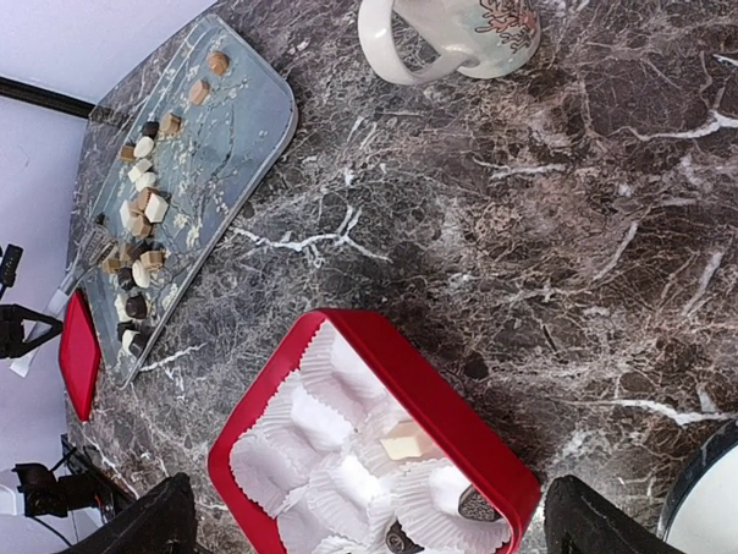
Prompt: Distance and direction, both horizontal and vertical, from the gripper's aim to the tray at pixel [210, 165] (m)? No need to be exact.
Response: left by 0.17 meters, up by 0.03 meters

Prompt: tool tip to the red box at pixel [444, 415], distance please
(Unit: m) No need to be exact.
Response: ~0.13 meters

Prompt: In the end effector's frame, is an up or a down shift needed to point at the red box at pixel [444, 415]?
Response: down

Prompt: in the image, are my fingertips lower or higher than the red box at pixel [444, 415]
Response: lower

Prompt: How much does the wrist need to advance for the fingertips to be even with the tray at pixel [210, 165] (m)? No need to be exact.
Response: ~0.36 meters

